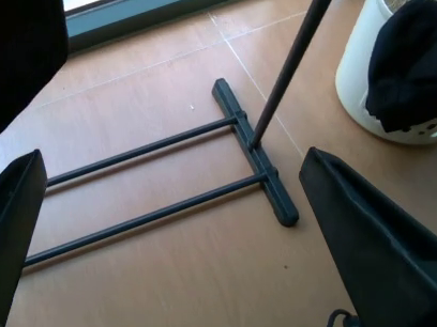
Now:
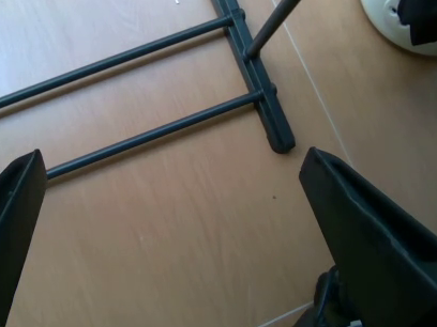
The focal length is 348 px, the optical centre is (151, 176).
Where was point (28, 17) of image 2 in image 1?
[77, 121]
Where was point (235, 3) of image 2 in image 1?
[238, 107]
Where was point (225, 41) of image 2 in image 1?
[232, 136]
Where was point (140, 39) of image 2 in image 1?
[163, 135]
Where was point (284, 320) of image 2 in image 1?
out of view
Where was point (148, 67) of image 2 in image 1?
[169, 156]
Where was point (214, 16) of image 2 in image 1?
[222, 117]
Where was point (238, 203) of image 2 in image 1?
[251, 270]
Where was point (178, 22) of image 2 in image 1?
[193, 123]
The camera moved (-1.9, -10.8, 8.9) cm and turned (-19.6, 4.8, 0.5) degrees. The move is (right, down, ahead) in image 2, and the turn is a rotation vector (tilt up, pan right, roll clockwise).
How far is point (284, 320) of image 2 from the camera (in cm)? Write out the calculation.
Same point in image 1: out of view, so can't triangulate
Depth ≈ 62.5 cm
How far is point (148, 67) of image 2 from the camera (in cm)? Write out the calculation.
Same point in image 1: (169, 156)
Lens distortion: small
With the camera's turn undone = (169, 156) rotated by (19.6, -4.8, -0.5) degrees = (139, 29)
Parallax in y = 29 - 67 = -38 px
Pixels from centre = 29 - 176 = -147 px
Depth = (focal length × move down - pixels from centre × move ahead) / parallax = (348 × (-10.8) - (-147) × 8.9) / (-38) = (-3758.4 - (-1308.3)) / (-38) = -2450.1 / (-38) = 64.5 cm
